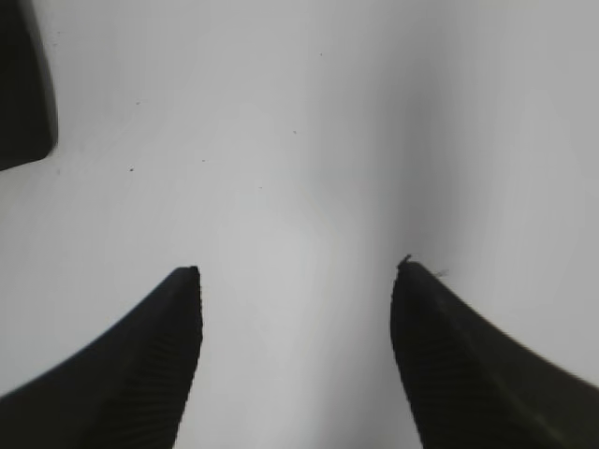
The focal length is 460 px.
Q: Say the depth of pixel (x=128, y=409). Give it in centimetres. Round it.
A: 7 cm
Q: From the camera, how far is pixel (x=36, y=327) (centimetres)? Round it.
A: 38 cm
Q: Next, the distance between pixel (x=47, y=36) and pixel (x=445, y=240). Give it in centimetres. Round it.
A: 32 cm
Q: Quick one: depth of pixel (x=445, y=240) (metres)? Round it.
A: 0.33 m
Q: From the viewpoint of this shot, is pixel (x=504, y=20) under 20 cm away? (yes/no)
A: no
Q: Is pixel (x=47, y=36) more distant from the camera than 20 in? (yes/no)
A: no
